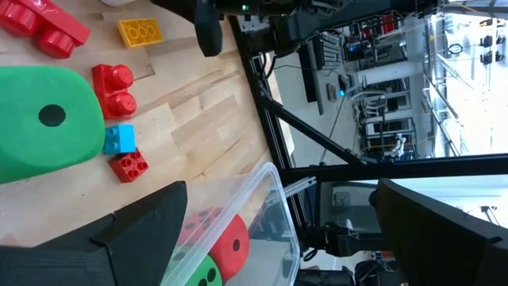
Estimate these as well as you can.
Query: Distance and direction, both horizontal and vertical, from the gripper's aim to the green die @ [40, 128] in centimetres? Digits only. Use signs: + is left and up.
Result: [16.5, 0.5]
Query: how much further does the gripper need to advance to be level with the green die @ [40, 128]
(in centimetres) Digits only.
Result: 7.8
